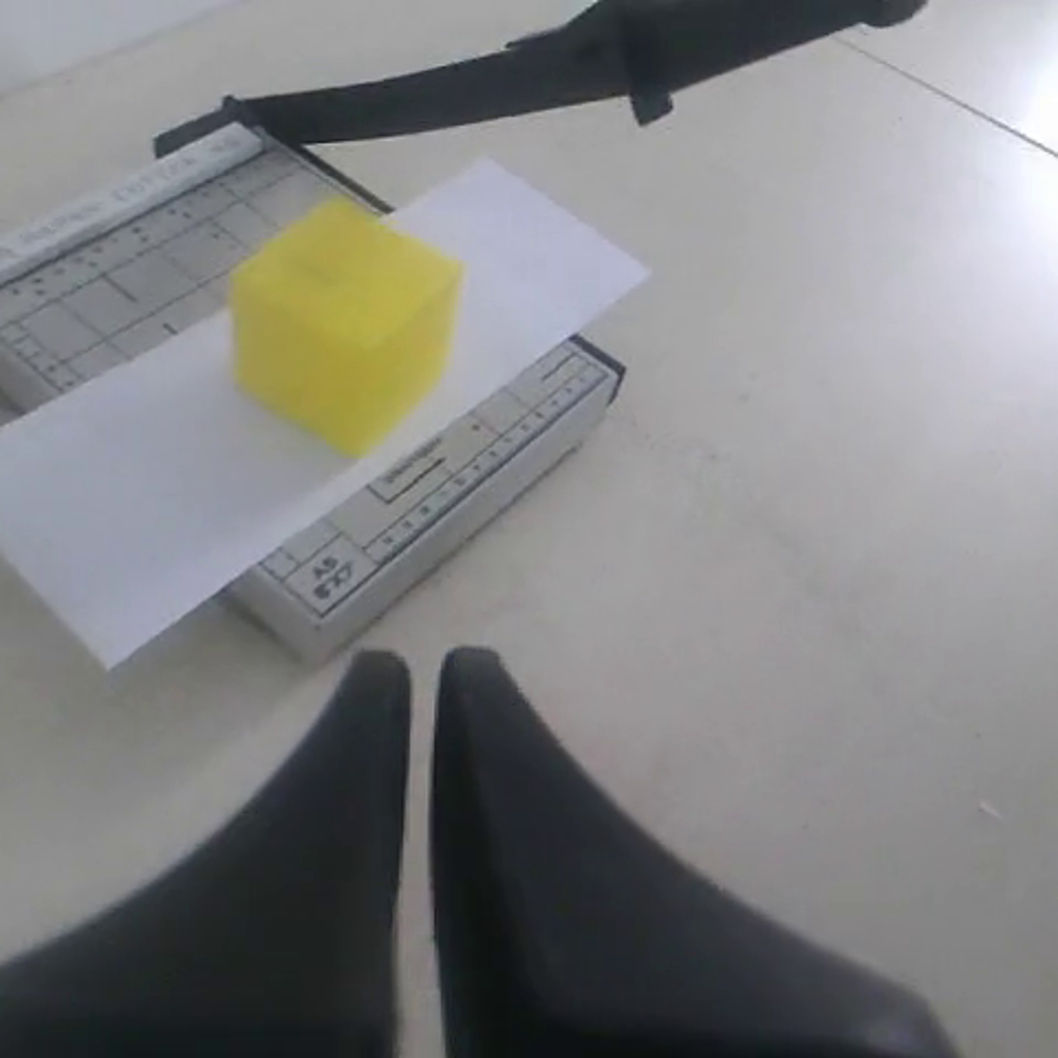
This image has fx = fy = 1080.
### If a spotlight crossed the photo starting at the right edge, would it light the paper located at [91, 519] before or after lighting the centre?
after

### Copying the photo's arrangement of the cube located at [347, 320] and the blade onto a shelf, which side would the blade occupy, right or left?
right

### If a scanner swept across the photo starting from its right edge, which would it reach first, the cube located at [347, 320] or the blade?
the blade

### Pushed sideways the long way to the frame's border, which border does the paper located at [91, 519] hit, right or left?
right

### Trimming the picture strip by strip from its top, does the blade survive longer than the cube located at [347, 320]?
no

